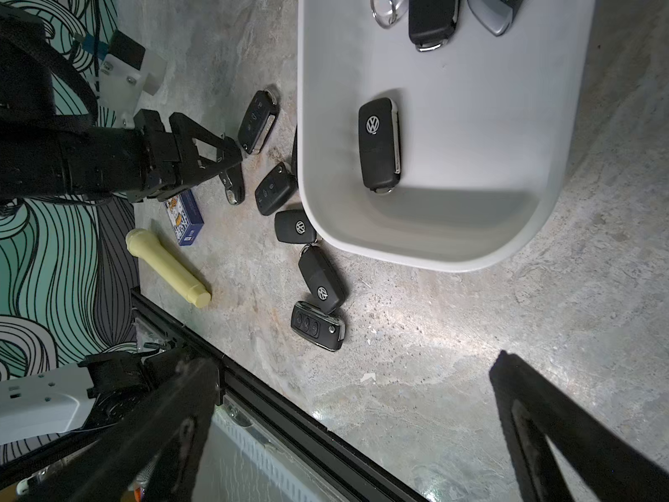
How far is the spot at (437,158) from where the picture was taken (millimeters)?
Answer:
209 mm
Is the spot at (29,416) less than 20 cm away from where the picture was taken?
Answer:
nope
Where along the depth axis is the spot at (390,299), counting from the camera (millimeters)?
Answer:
247 mm
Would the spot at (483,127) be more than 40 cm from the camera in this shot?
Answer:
nope
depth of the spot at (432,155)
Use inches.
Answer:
8.3 in
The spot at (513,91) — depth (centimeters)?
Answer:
17.5 cm
